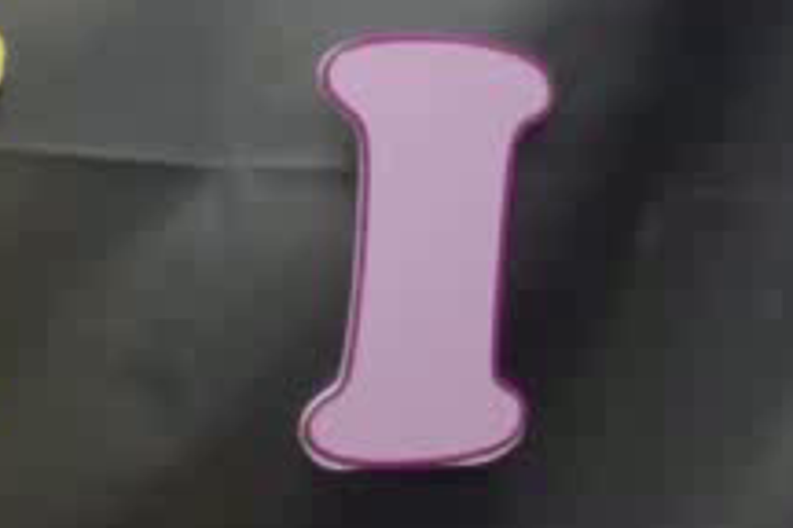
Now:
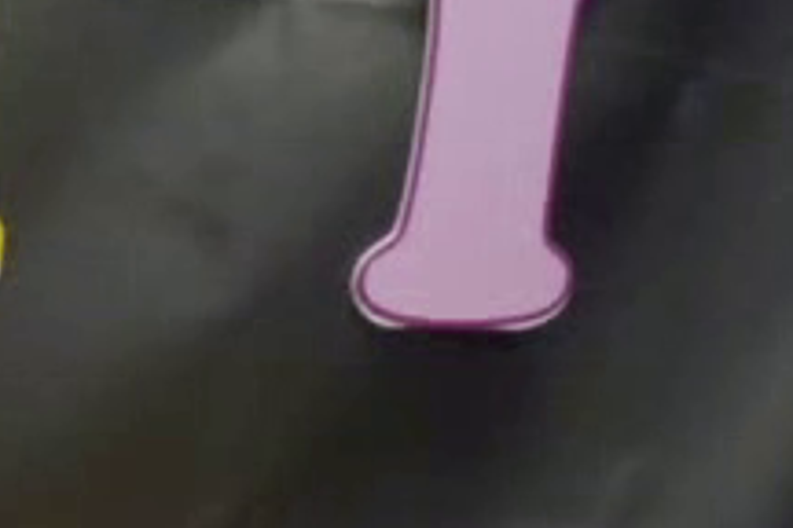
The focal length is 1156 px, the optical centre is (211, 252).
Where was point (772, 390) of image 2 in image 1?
[755, 503]
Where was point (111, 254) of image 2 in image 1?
[76, 413]
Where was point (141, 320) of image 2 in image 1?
[106, 471]
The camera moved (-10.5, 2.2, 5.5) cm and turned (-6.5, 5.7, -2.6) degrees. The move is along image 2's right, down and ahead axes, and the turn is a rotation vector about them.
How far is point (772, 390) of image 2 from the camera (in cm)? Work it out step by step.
Same point in image 1: (755, 503)
Lens distortion: too large to triangulate
Depth by eye ≈ 83.6 cm
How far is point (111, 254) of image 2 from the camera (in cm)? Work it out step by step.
Same point in image 1: (76, 413)
Lens distortion: too large to triangulate
Depth by eye ≈ 67.9 cm
